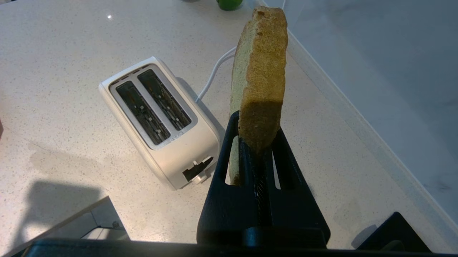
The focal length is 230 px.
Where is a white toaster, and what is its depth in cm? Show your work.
Pixel: (167, 126)
Opposite edges: (134, 144), (194, 102)
Span in the image = sqrt((194 - 134)**2 + (144 - 102)**2) = 73 px
Real span ~ 12.1 cm
Depth = focal length * real span / span in the image = 230 * 12.1 / 73 = 38.1 cm
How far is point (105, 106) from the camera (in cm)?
54.9
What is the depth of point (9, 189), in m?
0.46
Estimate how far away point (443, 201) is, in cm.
51.6
